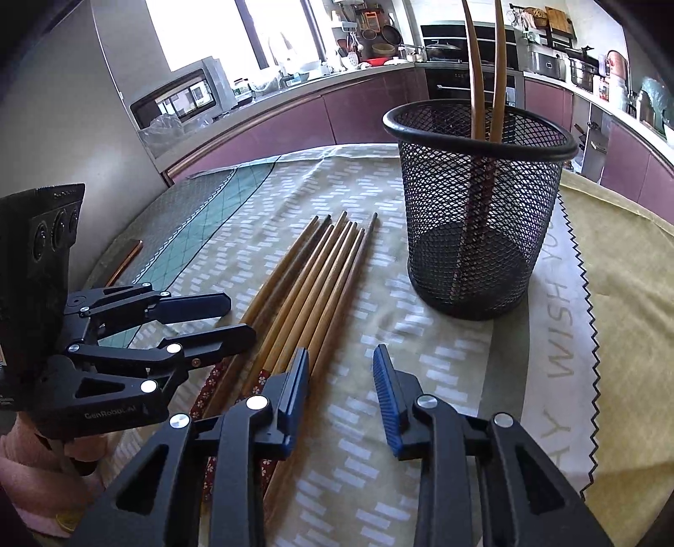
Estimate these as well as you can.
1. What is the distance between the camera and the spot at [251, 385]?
5.2 inches
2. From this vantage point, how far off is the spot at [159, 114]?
20.3 inches
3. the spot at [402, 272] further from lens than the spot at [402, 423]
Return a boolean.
true
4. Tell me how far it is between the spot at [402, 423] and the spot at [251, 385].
3.6 inches
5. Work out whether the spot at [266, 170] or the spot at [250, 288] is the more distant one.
the spot at [266, 170]
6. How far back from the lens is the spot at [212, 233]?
10.2 inches
